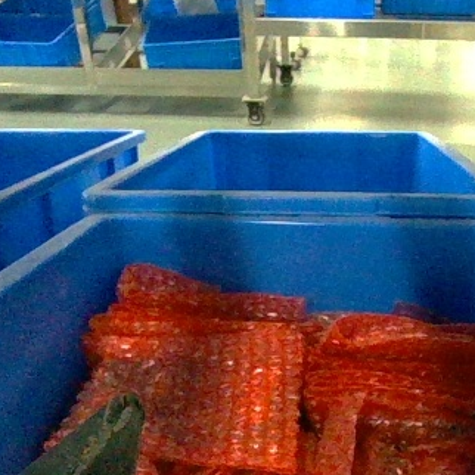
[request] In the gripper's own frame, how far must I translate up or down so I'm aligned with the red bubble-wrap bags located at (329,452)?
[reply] down: 16.2 cm
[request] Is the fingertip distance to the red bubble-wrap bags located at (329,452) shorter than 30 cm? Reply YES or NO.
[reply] YES
